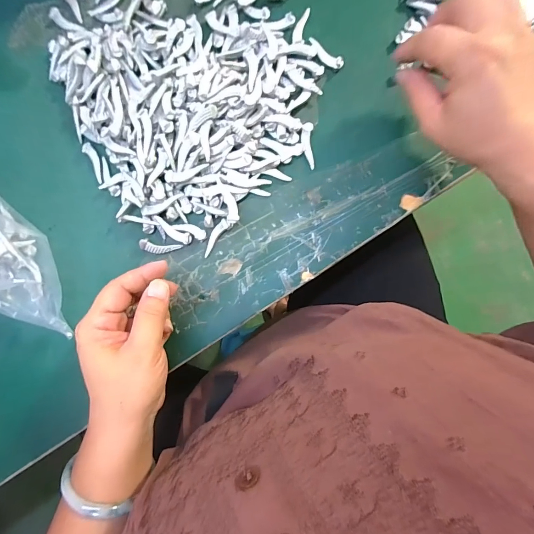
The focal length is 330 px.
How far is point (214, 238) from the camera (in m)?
0.291
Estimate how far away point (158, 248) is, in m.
0.293
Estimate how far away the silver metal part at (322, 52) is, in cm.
29.2
